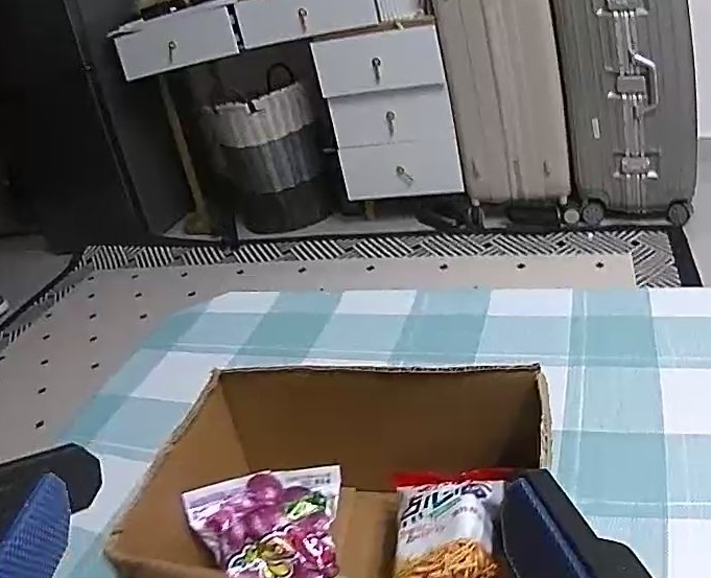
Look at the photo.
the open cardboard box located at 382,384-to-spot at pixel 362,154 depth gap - 150 cm
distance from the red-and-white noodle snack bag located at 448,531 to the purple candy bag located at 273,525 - 9 cm
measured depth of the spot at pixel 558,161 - 167 cm
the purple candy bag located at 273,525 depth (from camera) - 32 cm
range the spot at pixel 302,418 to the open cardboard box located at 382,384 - 6 cm
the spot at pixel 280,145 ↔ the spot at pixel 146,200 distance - 58 cm
